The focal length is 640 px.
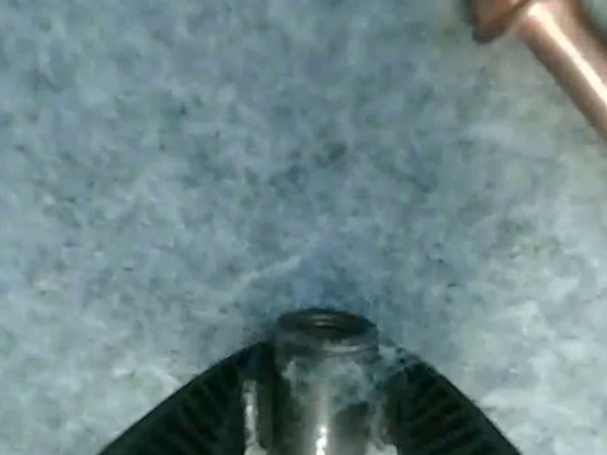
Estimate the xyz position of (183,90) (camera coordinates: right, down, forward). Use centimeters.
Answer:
(-1.9, -2.2, 10.7)

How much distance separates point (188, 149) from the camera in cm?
10.9

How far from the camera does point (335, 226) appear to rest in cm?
11.2

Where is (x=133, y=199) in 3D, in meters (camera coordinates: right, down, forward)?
(-0.029, -0.005, 0.111)

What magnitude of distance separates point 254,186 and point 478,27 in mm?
44

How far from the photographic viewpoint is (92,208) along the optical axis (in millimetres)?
111

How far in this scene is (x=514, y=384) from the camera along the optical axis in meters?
0.118

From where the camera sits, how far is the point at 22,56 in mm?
106

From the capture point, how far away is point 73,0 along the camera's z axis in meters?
0.104

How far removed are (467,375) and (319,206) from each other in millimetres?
42

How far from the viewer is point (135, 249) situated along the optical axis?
0.370 feet

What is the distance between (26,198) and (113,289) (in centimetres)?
2.1

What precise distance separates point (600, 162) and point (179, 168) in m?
0.072

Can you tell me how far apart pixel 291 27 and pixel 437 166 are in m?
0.033

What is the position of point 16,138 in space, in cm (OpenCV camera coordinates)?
(-4.7, -1.5, 10.9)

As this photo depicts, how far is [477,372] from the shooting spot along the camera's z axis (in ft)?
0.385

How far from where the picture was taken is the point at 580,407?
0.389 feet
